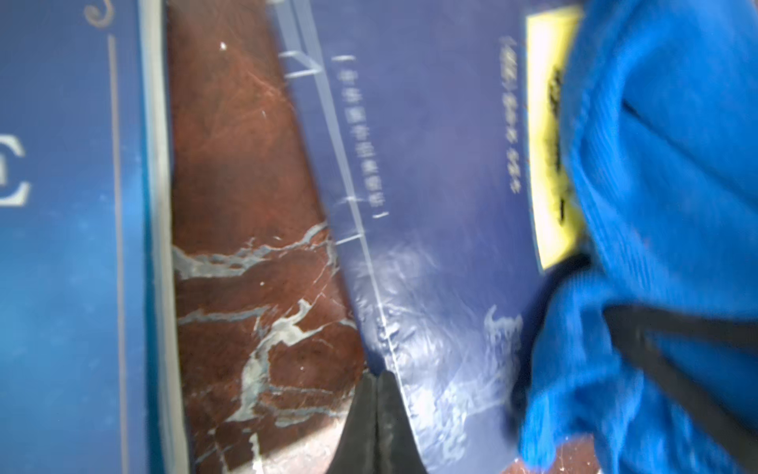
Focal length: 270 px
Aligning the claw with the blue terry cloth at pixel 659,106 in the gripper frame takes 105 mm to the right and 84 mm up.
Measured sideways from the fingers, the position of the book at pixel 90,390 is 67 mm to the left.
